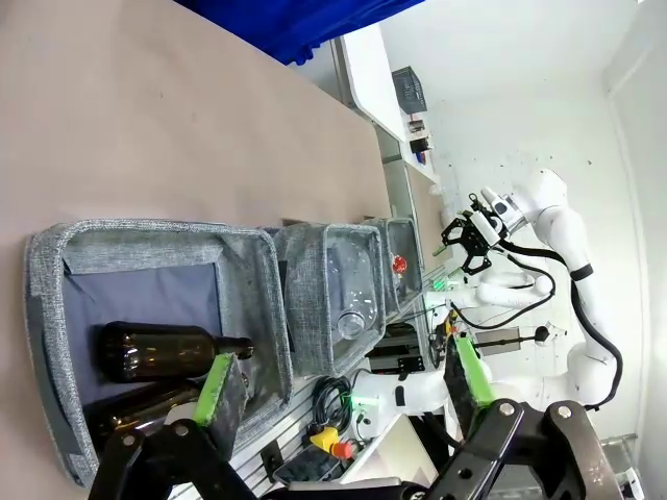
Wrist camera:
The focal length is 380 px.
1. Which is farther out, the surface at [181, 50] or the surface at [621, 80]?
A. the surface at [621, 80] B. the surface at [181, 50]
A.
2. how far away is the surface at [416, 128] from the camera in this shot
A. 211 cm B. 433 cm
A.
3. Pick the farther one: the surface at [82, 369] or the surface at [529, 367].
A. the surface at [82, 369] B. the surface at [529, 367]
B.
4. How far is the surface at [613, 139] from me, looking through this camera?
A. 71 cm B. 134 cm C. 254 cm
C.
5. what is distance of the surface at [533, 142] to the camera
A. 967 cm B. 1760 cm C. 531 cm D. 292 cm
D.
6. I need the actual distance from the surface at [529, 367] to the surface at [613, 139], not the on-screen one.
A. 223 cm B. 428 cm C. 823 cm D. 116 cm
A.
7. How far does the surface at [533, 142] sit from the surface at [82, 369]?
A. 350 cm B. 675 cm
A.
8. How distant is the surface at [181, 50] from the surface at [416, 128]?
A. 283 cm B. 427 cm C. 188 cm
C.
